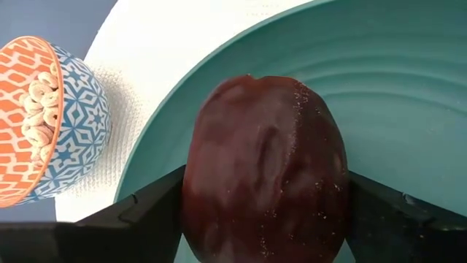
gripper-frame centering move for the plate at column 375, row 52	2.1 in right / 2.1 in up
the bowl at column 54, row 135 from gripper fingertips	4.7 in
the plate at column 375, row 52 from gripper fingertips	3.0 in
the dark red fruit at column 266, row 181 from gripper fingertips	1.6 in
